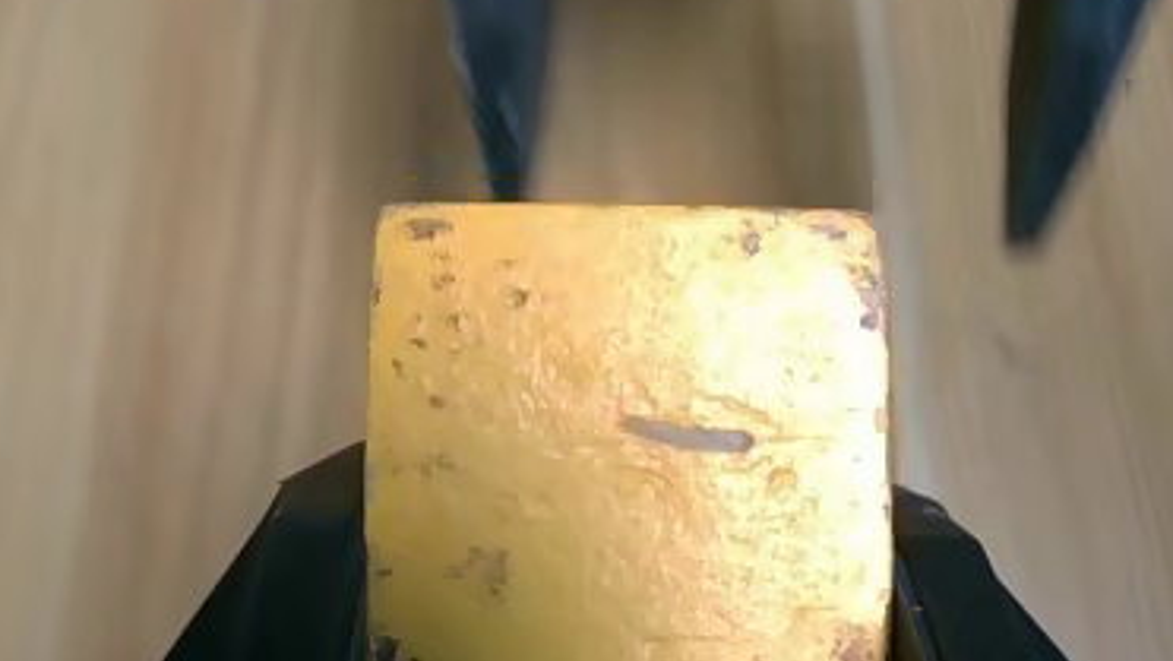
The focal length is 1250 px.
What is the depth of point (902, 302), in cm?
26.8
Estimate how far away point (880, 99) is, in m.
0.289
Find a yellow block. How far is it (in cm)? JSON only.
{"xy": [627, 482], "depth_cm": 10.1}
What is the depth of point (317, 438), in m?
0.255
